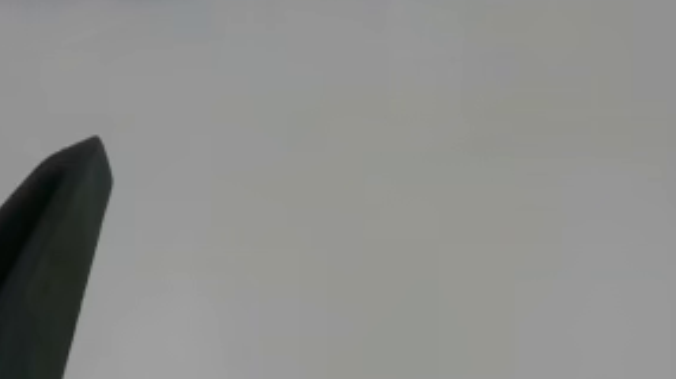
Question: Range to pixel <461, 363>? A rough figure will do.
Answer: 26 centimeters.

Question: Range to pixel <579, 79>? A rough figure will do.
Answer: 38 centimeters.

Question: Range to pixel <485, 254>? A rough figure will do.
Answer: 30 centimeters.

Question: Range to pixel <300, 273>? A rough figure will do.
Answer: 30 centimeters.

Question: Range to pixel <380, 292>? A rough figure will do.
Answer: 29 centimeters.

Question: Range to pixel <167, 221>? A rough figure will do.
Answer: 32 centimeters.

